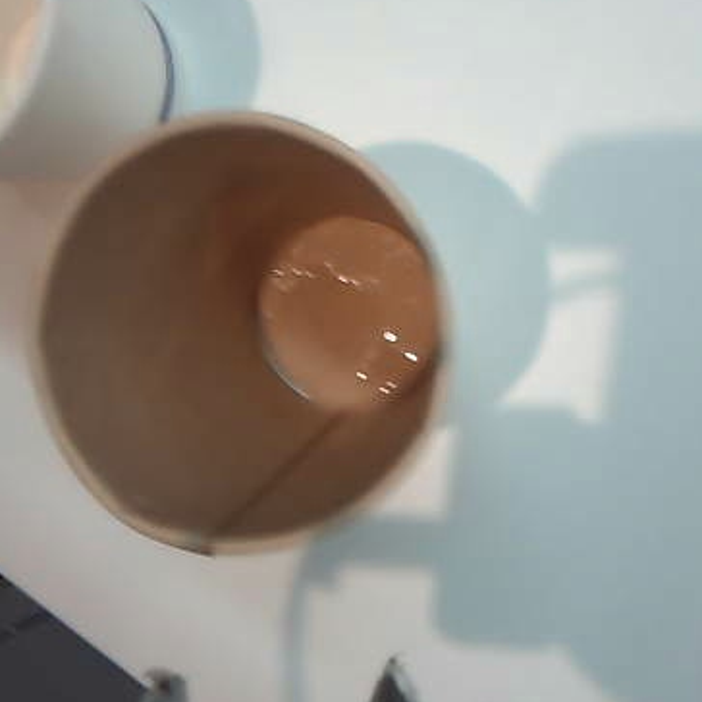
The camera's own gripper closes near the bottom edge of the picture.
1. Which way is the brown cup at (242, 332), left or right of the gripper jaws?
Left
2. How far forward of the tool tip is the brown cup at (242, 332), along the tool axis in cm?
Approximately 13.5 centimetres
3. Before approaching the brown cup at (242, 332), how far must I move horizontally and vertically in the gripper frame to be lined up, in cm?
Left by 2.7 centimetres, down by 3.7 centimetres
